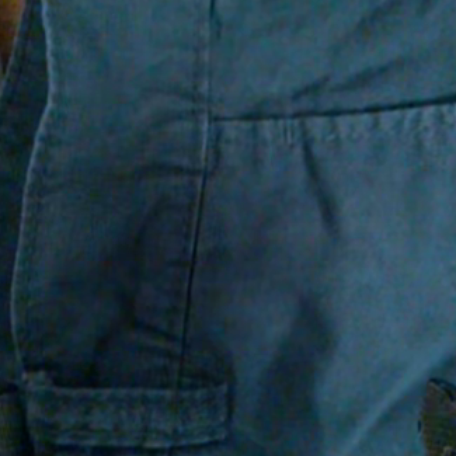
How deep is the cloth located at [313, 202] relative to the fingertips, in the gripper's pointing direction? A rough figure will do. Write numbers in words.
Fifty-six millimetres
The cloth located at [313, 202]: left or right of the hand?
Right
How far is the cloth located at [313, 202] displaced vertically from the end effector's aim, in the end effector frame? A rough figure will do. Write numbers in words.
Up by twenty-four millimetres
